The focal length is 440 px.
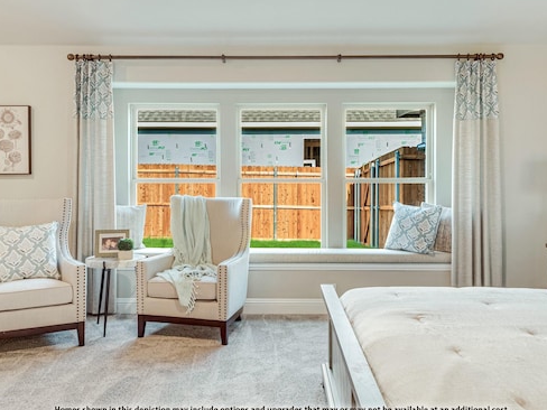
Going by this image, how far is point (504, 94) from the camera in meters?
3.73

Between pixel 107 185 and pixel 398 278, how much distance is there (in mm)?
2629

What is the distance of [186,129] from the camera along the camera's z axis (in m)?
4.30

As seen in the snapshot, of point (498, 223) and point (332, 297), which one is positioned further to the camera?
point (498, 223)

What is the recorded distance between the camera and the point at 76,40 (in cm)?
381

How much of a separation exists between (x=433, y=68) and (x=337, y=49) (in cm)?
83

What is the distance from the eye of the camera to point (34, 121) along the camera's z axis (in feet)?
12.8

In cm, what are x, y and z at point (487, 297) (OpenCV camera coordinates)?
(92, 40, 191)

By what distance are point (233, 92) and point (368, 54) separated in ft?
4.17

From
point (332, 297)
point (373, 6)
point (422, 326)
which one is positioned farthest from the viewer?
point (373, 6)

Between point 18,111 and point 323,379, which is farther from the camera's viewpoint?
point 18,111

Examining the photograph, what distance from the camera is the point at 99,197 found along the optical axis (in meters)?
3.81

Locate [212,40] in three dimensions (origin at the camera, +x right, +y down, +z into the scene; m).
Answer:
(-0.52, -1.40, 3.77)

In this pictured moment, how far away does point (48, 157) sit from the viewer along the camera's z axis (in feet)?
12.8

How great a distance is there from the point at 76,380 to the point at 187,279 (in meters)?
0.92

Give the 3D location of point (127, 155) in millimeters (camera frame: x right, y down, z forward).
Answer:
(-1387, -475, 4235)

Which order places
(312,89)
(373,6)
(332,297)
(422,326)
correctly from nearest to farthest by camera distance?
(422,326)
(332,297)
(373,6)
(312,89)

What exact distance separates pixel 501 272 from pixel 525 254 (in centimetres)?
32

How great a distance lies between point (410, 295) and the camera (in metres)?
1.96

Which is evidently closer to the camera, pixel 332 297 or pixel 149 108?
pixel 332 297

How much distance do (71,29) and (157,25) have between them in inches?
29.0

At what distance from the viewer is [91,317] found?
3.80 meters

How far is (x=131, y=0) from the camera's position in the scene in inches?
135
